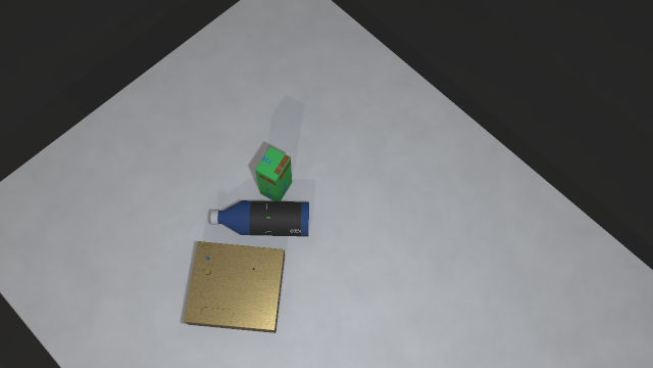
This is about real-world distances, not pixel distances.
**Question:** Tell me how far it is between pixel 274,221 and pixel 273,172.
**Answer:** Approx. 0.101 metres.

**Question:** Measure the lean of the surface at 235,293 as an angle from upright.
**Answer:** Approx. 90 degrees.

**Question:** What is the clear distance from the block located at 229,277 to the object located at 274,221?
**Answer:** Approx. 0.025 metres.

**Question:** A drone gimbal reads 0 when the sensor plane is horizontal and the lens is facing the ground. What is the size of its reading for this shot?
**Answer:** Approx. 21 degrees.

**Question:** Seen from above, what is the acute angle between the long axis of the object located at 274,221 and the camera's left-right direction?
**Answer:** Approx. 1 degree.

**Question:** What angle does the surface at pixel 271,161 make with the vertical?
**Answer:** Approx. 90 degrees.

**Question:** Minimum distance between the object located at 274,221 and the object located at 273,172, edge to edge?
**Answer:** Approx. 0.007 metres.

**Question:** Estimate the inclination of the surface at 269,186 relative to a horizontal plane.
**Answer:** Approx. 90 degrees.

